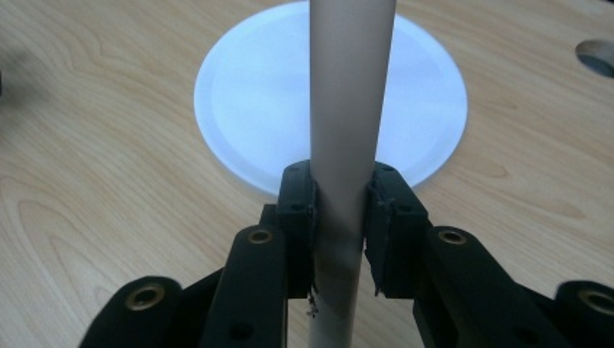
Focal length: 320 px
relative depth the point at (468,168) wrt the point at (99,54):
-6.1 cm
